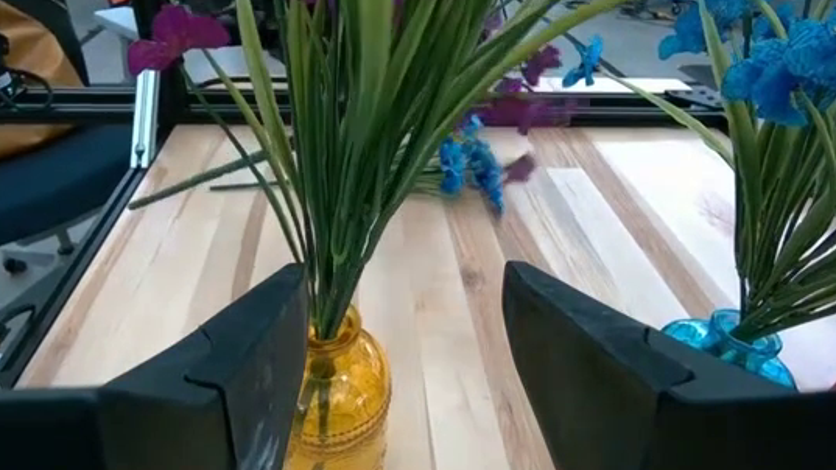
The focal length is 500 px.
Q: If the column index for the yellow vase at [341, 416] were accidentally copied from the blue vase at [743, 354], would it be too large or too small, with columns numbered left to right?
[a] too small
[b] too large
A: [b] too large
Q: Which direction, right or left as seen by the camera, moves the blue vase at [743, 354] horizontally farther from the yellow vase at [341, 416]?
[a] right
[b] left
A: [a] right
